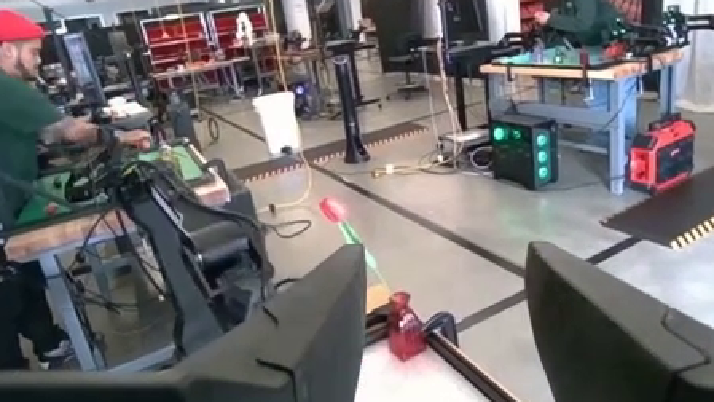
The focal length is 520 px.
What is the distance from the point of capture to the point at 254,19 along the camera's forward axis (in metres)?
5.327

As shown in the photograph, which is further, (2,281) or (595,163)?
(595,163)

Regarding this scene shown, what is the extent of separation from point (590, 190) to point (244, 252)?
3.337m

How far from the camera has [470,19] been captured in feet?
14.166

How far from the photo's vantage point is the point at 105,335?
2.442 m

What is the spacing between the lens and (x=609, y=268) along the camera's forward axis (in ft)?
8.390

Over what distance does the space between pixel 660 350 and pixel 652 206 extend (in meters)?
3.529

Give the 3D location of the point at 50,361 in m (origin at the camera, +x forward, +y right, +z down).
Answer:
(2.349, -1.329, 0.694)

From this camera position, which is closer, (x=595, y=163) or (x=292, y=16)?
(x=595, y=163)

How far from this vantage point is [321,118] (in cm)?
629.9

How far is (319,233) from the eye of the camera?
3540 mm

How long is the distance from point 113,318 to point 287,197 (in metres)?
1.933

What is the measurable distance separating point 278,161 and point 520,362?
374.5 cm

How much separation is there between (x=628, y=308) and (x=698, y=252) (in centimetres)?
300.5

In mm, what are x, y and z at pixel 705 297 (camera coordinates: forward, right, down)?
(2204, 1547, 428)

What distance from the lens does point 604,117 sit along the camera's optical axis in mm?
3273

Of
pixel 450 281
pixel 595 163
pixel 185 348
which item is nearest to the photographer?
pixel 185 348

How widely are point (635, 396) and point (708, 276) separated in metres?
2.808

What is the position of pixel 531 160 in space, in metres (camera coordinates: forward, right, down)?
(3.607, 1.245, -0.291)

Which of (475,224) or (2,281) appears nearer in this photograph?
(2,281)

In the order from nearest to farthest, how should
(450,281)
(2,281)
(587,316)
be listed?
(587,316) → (2,281) → (450,281)

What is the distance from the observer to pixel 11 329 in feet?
6.988

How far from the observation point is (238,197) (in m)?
2.741
